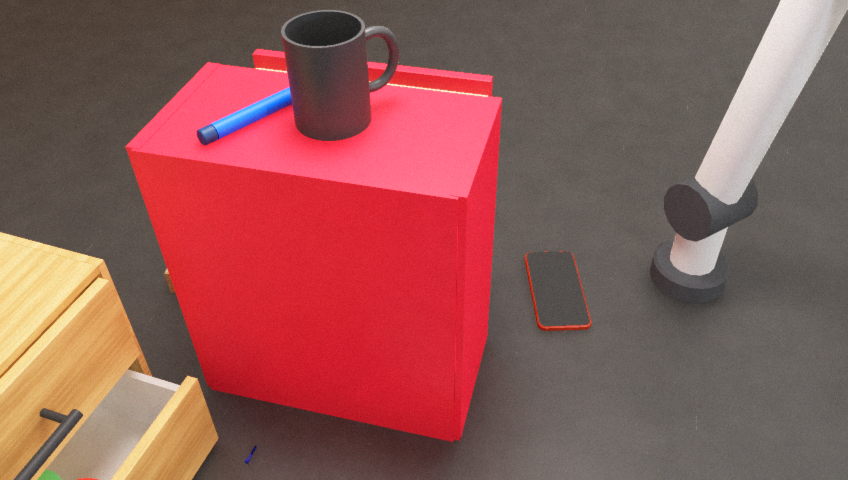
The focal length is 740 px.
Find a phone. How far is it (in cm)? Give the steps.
Pixel: (557, 291)
Opposite edges: (532, 295), (581, 286)
Apparent size = sqrt((581 - 532)**2 + (295 - 286)**2) = 50 px
True size ~ 7.0 cm
Distance = focal length * true size / apparent size = 740 * 7.0 / 50 = 103.6 cm
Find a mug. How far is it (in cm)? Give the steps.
Pixel: (333, 72)
Opposite edges: (335, 10), (354, 135)
Apparent size = sqrt((354 - 335)**2 + (135 - 10)**2) = 126 px
True size ~ 11.4 cm
Distance = focal length * true size / apparent size = 740 * 11.4 / 126 = 67.0 cm
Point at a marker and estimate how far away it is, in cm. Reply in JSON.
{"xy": [244, 117], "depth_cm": 68.6}
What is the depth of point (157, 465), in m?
0.73
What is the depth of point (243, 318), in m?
0.79
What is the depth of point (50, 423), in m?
0.67
